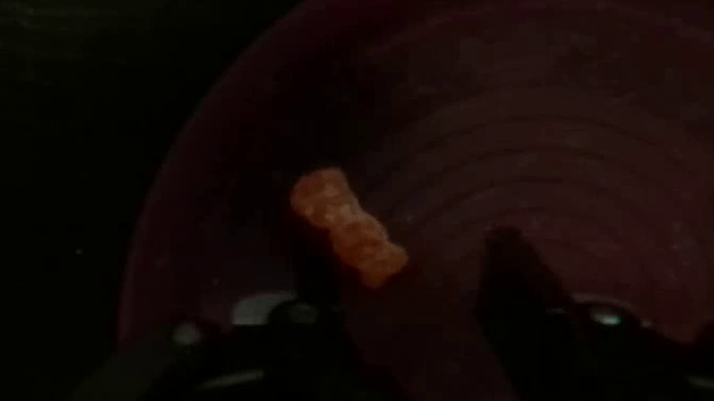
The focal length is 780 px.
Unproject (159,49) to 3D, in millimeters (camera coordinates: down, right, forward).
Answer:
(-34, -44, 170)

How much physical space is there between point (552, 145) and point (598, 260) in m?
0.03

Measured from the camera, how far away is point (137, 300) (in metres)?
0.18

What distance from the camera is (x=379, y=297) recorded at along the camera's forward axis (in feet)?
0.62

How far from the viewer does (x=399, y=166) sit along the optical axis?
18.0cm

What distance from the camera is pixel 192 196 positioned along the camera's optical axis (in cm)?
17.6

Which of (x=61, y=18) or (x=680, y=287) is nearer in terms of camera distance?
(x=61, y=18)

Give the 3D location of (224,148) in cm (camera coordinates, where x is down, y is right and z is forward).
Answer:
(-1.2, -3.0, 17.4)

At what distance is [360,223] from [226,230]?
0.03m

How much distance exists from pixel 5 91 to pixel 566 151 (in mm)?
127

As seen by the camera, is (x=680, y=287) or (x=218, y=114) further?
(x=680, y=287)

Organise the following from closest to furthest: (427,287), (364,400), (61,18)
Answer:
(364,400)
(61,18)
(427,287)

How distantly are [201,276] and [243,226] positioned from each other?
0.63 inches

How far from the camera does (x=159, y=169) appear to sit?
176 millimetres

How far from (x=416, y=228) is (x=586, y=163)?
4.0 centimetres

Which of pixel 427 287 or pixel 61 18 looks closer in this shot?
pixel 61 18

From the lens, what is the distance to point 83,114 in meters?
0.17

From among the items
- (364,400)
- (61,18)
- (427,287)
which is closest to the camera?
(364,400)

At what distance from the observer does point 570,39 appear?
0.17 meters

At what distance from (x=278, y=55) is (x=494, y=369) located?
0.302 ft

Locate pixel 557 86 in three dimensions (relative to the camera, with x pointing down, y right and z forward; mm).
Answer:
(-25, 43, 177)

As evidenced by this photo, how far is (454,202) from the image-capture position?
0.18 metres

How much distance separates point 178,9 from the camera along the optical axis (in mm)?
168
